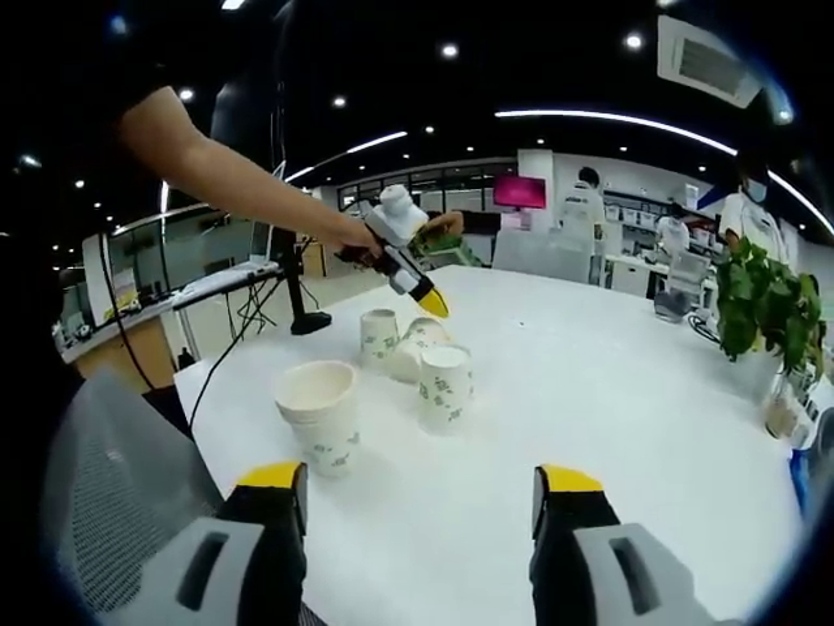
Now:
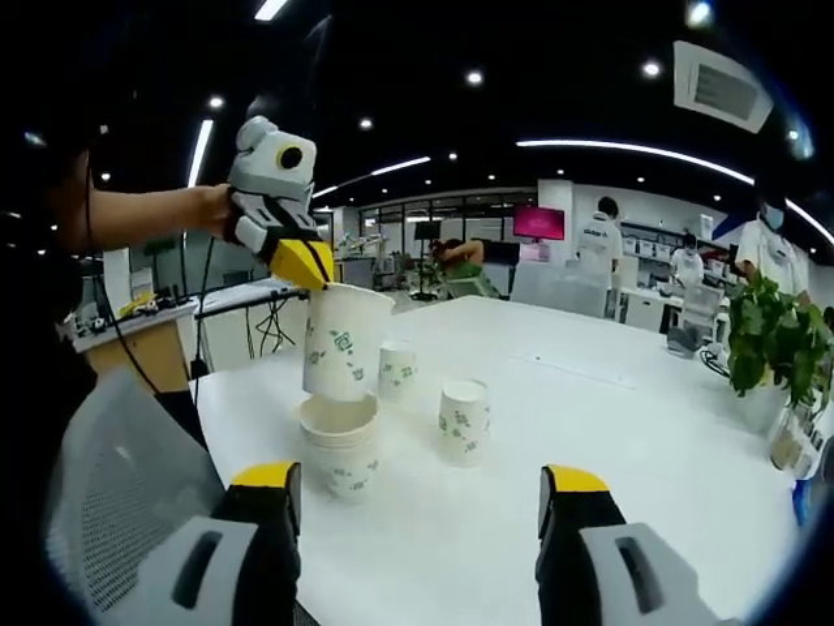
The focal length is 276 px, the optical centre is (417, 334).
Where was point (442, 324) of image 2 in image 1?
hidden
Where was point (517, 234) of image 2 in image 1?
[498, 203]
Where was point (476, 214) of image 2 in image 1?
[456, 186]
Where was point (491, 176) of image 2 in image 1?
[470, 148]
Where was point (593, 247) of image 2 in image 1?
[575, 213]
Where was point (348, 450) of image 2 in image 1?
[327, 425]
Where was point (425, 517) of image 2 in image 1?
[411, 489]
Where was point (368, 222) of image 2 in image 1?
[346, 200]
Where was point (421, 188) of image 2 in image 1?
[399, 163]
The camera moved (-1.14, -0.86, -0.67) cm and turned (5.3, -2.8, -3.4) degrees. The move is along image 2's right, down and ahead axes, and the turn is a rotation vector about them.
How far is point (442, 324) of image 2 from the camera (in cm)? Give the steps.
Same point in image 1: hidden, so can't triangulate
Depth by eye ≈ 84.6 cm
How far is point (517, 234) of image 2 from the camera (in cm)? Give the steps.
Same point in image 1: (498, 203)
Lens distortion: too large to triangulate
Depth by eye ≈ 281.8 cm
